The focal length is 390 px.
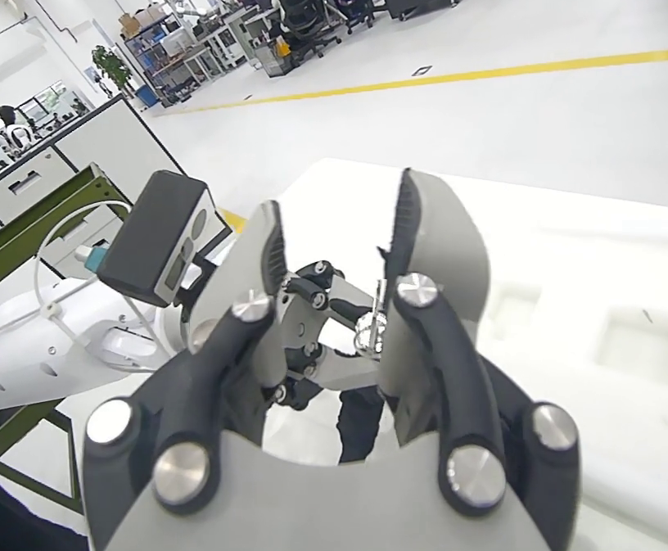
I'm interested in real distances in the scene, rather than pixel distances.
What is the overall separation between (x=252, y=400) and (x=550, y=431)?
0.177 ft

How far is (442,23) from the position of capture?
302.2 cm

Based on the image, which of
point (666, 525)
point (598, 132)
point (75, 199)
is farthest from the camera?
point (598, 132)

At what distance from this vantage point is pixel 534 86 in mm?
1734

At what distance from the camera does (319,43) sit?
4352mm

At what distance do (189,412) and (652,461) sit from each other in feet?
0.87

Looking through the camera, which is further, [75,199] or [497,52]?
[497,52]

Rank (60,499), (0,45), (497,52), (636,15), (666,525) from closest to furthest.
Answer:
(666,525) < (60,499) < (636,15) < (497,52) < (0,45)

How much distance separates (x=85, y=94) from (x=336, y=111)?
17.578 ft

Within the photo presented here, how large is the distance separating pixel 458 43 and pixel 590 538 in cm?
300.8

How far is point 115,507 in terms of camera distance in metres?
0.06

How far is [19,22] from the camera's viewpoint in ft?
17.99

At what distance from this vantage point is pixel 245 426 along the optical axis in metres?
0.08

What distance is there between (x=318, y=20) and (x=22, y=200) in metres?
3.87

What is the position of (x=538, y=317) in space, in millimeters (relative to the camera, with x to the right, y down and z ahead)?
(157, 34, 309)

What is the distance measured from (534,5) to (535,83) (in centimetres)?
119.3

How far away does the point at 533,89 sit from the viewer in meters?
1.72

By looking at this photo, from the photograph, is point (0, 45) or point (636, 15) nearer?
point (636, 15)

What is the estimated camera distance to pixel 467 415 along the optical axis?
0.07 metres

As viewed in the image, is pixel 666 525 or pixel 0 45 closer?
pixel 666 525

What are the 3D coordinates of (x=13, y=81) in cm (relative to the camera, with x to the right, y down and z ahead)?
(-507.9, -297.7, 561.6)

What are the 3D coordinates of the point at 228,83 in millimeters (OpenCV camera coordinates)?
(-1617, -2770, 5400)

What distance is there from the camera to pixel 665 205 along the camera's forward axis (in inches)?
39.96
